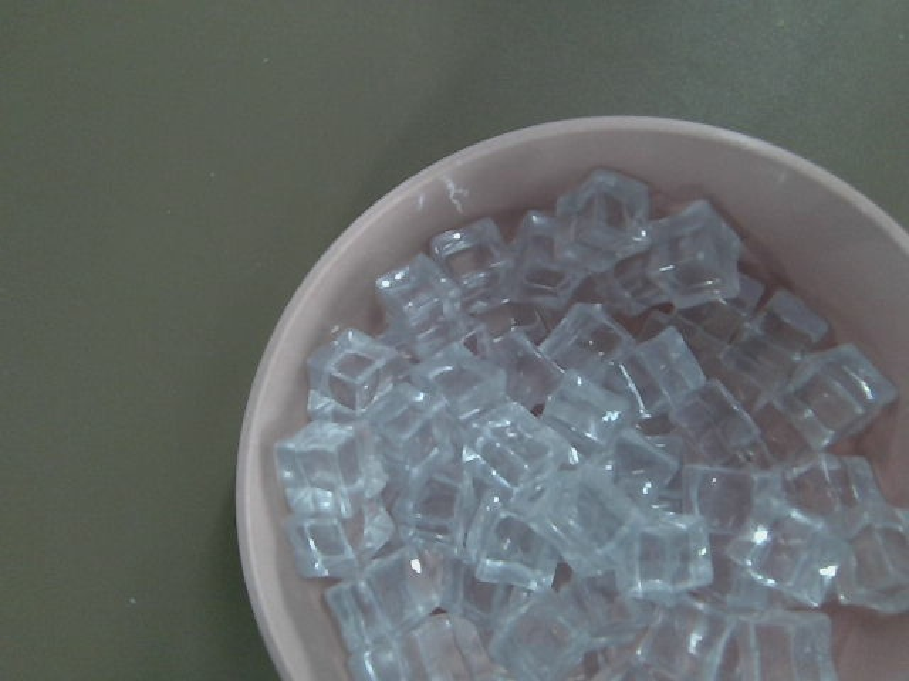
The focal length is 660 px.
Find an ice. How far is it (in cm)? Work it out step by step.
Position in the image: (330, 464)
Endpoints: (312, 424), (347, 516)
Size in pixels = sqrt((347 - 312)^2 + (516 - 424)^2) = 98 px
Actual size: about 3.0 cm
Distance from the camera = focal length * actual size / size in pixels = 660 * 3.0 / 98 = 20.2 cm
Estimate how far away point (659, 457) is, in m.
0.21
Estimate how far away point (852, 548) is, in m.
0.20
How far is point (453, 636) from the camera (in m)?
0.21
